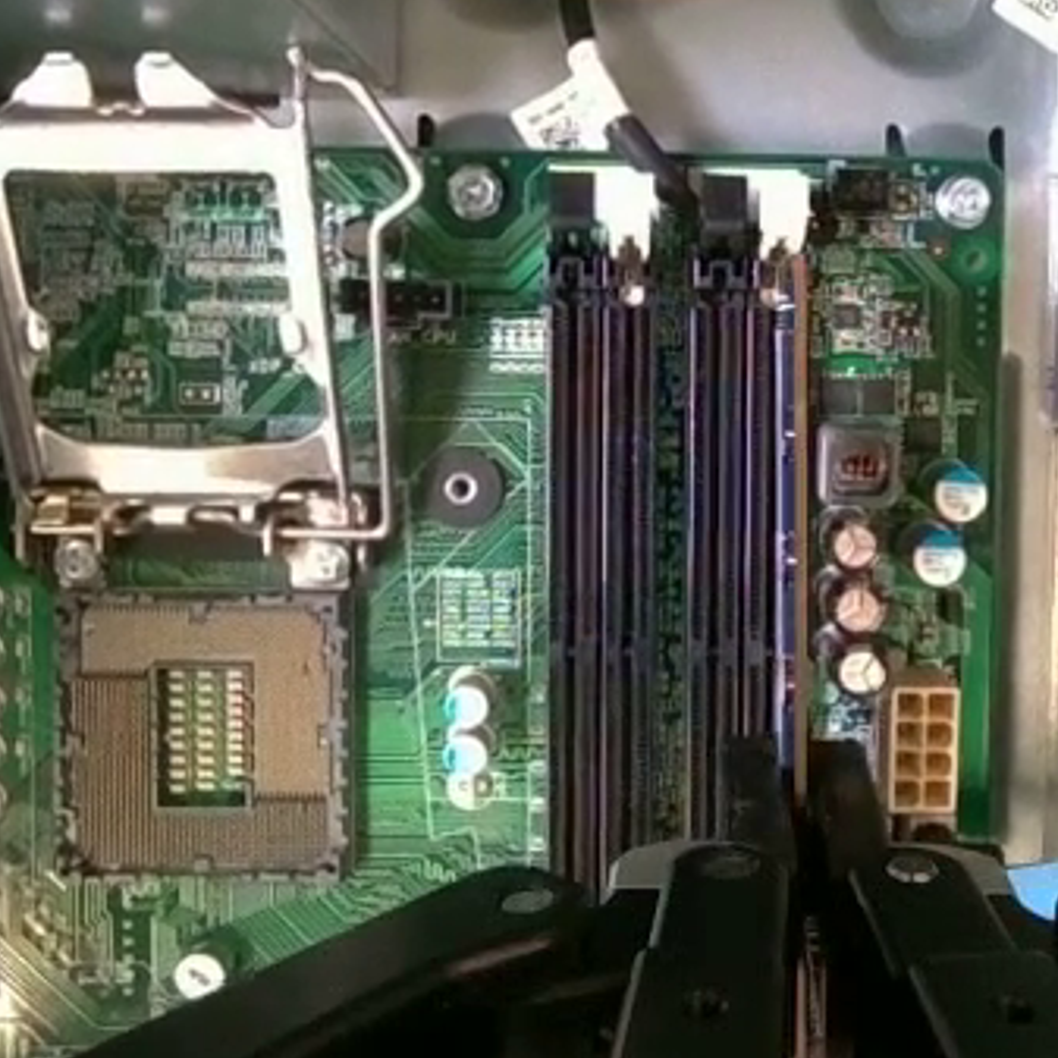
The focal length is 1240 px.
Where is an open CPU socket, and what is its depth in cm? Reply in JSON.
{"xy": [208, 726], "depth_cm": 18.2}
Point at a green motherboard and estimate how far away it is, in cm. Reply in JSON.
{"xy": [441, 569], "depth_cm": 18.3}
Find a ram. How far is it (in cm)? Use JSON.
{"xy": [795, 535], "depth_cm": 17.3}
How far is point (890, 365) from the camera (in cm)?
18.5
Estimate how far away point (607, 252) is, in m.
0.169
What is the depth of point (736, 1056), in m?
0.082
